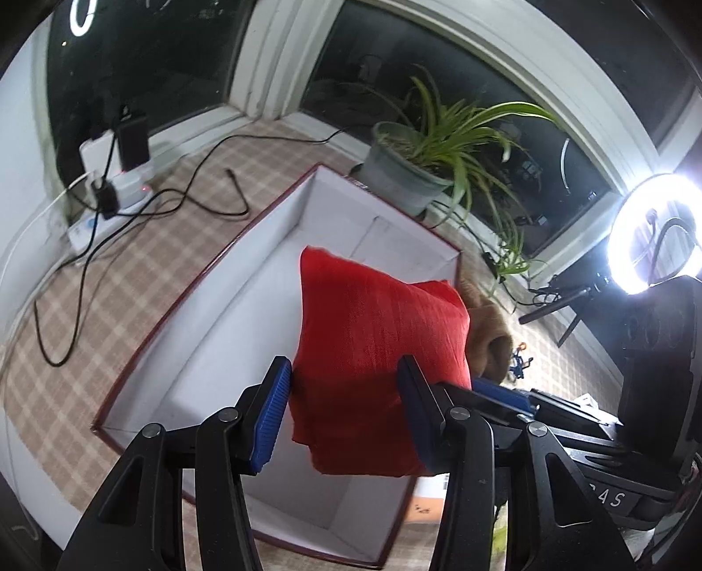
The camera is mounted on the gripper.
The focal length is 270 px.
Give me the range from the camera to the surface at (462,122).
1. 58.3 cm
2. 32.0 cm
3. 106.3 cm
2
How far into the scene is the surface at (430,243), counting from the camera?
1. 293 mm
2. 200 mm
1
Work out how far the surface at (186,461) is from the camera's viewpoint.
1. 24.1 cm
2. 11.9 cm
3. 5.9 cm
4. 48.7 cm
3
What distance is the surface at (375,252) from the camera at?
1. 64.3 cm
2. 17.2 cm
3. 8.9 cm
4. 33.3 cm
4
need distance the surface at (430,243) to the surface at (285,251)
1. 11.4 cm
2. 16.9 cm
2
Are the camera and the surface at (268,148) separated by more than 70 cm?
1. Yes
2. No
2
